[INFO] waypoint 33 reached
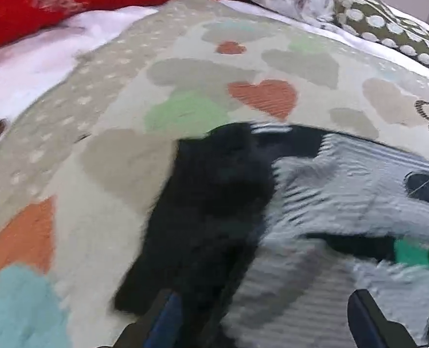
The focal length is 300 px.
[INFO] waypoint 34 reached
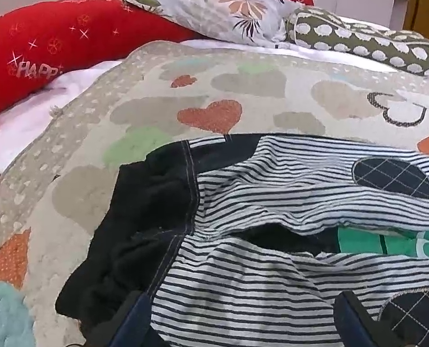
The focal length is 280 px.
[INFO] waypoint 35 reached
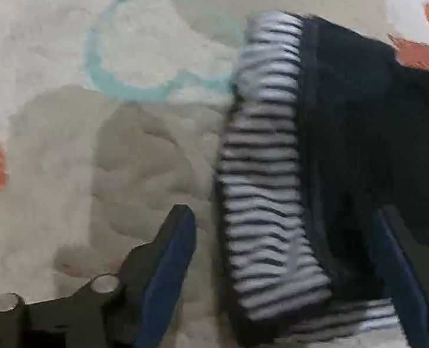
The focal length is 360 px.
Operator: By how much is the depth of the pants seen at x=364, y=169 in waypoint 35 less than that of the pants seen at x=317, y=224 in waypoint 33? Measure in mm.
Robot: 64mm
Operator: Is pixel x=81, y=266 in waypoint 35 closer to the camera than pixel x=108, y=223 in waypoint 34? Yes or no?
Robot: yes
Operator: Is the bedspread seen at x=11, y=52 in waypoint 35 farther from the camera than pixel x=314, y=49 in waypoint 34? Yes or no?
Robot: no
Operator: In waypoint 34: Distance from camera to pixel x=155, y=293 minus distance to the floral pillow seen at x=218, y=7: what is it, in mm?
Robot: -420mm
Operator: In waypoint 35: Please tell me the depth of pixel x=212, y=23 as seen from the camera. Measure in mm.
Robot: 197mm
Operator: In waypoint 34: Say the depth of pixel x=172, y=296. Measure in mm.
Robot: 175mm
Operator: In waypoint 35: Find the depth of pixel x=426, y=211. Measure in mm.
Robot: 158mm
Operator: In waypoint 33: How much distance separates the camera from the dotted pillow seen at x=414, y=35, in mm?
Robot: 539mm
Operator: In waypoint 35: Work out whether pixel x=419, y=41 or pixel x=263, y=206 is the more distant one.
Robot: pixel x=419, y=41
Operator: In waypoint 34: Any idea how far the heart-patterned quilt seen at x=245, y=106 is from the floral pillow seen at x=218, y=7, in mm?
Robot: 375mm
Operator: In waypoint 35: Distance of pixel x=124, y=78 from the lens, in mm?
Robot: 167mm
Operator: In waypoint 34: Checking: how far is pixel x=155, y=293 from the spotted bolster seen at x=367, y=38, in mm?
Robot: 702mm
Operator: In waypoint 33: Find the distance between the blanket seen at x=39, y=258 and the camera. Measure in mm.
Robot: 201mm
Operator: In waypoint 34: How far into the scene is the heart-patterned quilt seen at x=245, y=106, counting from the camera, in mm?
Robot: 393mm
